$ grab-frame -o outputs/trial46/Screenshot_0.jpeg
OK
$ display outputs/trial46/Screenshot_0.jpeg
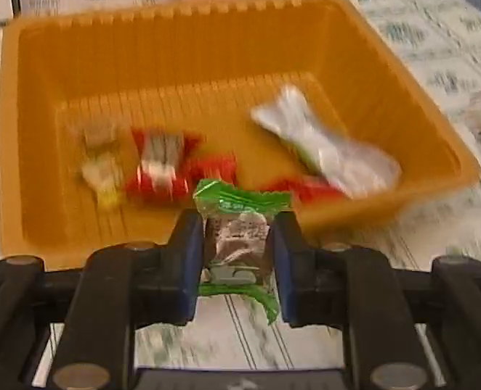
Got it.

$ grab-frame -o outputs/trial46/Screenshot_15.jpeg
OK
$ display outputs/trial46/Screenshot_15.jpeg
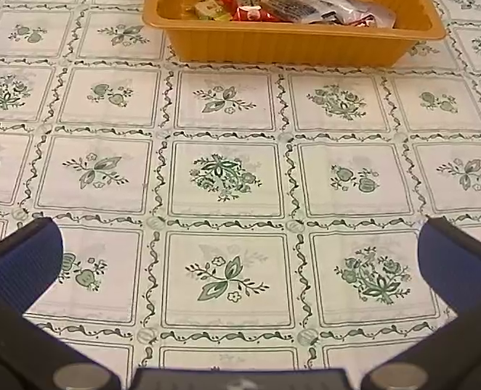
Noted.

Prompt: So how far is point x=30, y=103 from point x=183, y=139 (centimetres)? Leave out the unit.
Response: 14.2

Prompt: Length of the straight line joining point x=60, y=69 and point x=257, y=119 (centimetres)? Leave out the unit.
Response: 19.0

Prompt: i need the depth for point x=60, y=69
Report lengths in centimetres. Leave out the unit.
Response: 47.6

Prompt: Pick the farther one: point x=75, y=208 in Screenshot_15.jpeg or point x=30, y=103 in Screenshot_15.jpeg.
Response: point x=30, y=103 in Screenshot_15.jpeg

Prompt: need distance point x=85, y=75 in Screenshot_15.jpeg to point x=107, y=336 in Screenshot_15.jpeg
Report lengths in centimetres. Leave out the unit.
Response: 25.1

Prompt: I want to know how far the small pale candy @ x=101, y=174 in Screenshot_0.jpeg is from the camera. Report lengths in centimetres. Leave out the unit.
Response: 33.9

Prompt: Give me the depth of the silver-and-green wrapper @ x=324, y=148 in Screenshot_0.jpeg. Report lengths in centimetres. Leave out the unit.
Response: 36.2

